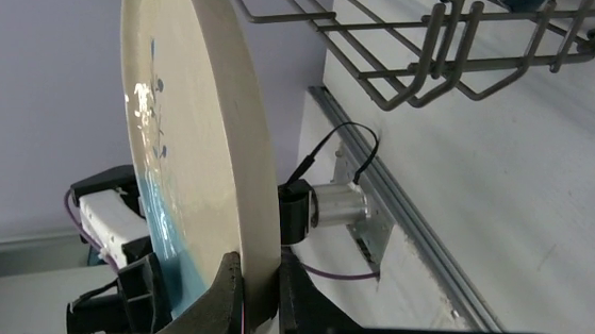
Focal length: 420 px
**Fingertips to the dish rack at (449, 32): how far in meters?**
0.137m

